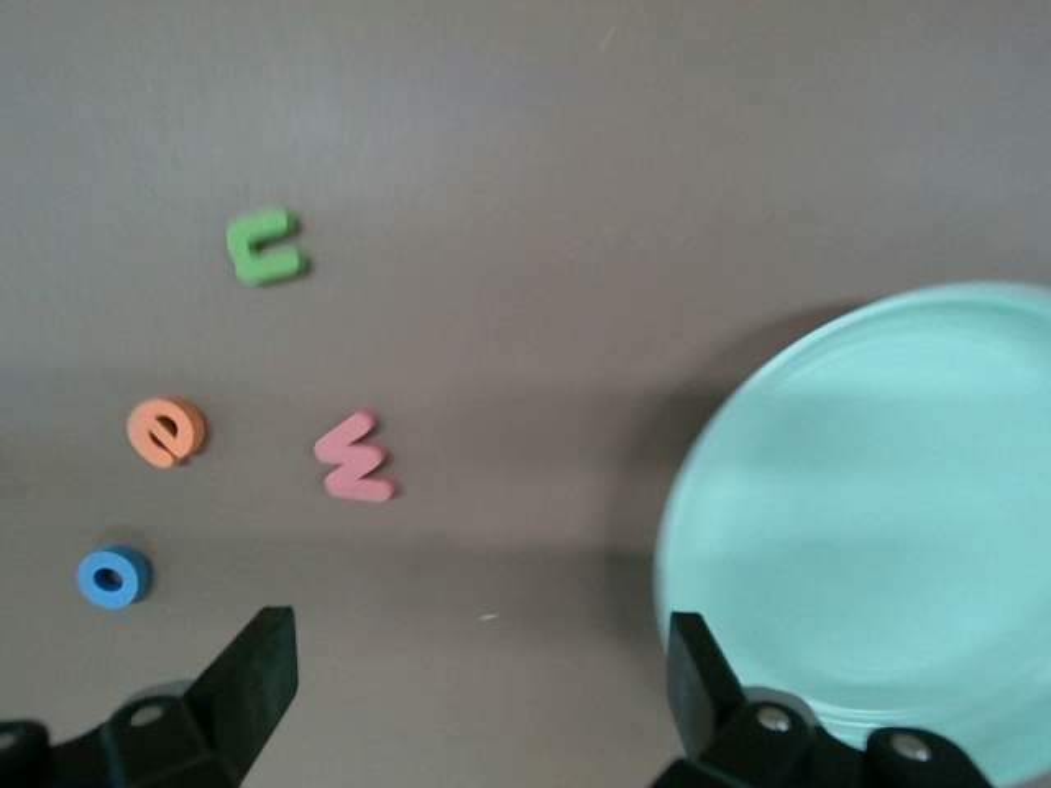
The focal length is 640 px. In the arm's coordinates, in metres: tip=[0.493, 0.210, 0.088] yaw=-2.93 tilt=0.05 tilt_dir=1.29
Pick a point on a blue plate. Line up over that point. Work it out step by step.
Blue plate: pixel (856, 529)
Where the gripper would land: (505, 509)
Error right in the image ≈ 0.137 m
Error up in the image ≈ -0.008 m
Image right, in the arm's axes = (cos(yaw), sin(yaw)) = (cos(-2.93), sin(-2.93)) = (-0.978, -0.210)
Image up, in the arm's axes = (-sin(yaw), cos(yaw)) = (0.210, -0.978)
Move = error right × image right + error up × image up = 0.137 × (-0.978, -0.210) + (-0.008) × (0.210, -0.978) = (-0.136, -0.021) m
Goal = tip + move = (0.493, 0.210) + (-0.136, -0.021) = (0.357, 0.189) m
Length of the move = √((-0.136)² + (-0.021)²) = 0.138 m
Lined up before moving (within 0.02 m)? 0.138 ≥ 0.02, so no
